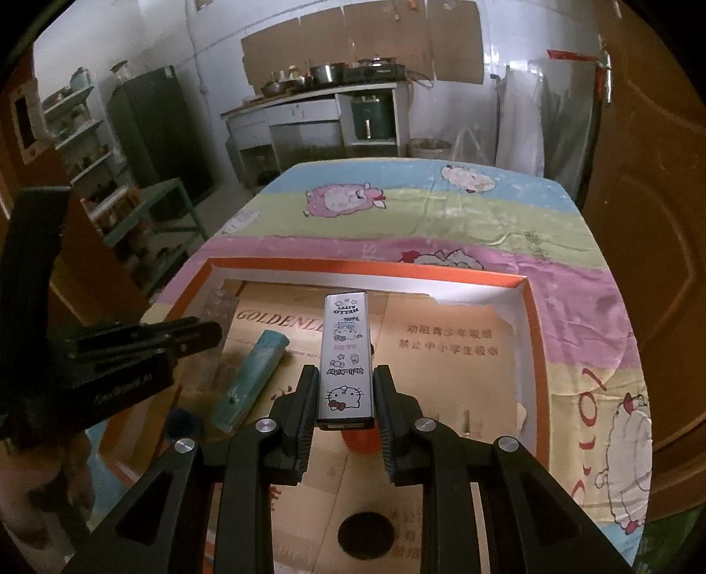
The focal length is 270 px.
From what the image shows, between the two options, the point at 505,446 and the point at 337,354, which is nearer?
the point at 505,446

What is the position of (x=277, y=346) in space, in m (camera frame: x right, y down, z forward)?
(-0.050, 0.031, 0.186)

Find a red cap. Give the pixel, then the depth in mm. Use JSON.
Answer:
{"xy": [360, 439], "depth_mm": 139}

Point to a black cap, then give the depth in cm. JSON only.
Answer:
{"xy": [365, 533], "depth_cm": 10.5}

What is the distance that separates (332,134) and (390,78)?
658mm

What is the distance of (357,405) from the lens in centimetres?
10.9

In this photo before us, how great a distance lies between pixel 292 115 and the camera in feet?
4.364

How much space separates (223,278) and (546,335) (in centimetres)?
31.5

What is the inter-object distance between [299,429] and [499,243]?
0.890 ft

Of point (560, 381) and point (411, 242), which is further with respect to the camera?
point (411, 242)

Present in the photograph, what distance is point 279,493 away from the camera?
0.438 ft

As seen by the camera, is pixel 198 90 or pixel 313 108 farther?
pixel 198 90

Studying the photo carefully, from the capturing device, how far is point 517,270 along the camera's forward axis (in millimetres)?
226

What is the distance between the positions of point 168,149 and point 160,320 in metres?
2.551

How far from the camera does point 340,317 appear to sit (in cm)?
14.4

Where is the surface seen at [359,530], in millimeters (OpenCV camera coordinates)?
(6, 120, 106)

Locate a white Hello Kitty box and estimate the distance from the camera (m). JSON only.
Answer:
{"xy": [345, 349], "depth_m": 0.129}

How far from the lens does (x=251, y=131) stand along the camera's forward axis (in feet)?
4.921

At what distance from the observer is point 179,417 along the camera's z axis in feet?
0.516

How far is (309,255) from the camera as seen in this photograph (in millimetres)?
284

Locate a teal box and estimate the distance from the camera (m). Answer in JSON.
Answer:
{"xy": [252, 380], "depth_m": 0.171}
